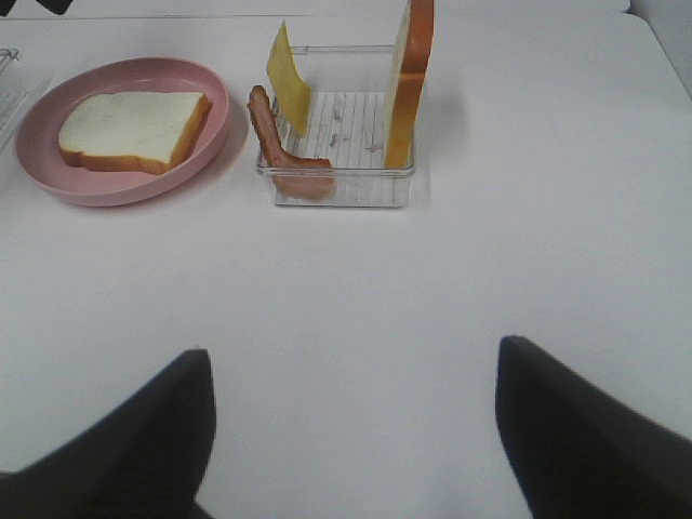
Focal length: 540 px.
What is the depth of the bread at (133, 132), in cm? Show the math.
Physical size: about 13.1 cm
Edge pixels: (58, 132), (198, 132)
Size in the image = 198 - 58 = 140 px
Distance = focal length * physical size / size in the image = 540 * 13.1 / 140 = 50.5 cm
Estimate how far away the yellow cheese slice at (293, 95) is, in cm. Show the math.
Physical size: about 8.9 cm
Edge pixels: (273, 42), (306, 128)
Size in the image = sqrt((306 - 273)^2 + (128 - 42)^2) = 92 px
Distance = focal length * physical size / size in the image = 540 * 8.9 / 92 = 52.2 cm
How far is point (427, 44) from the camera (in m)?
0.41
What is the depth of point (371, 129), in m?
0.54
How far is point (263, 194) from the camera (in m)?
0.49
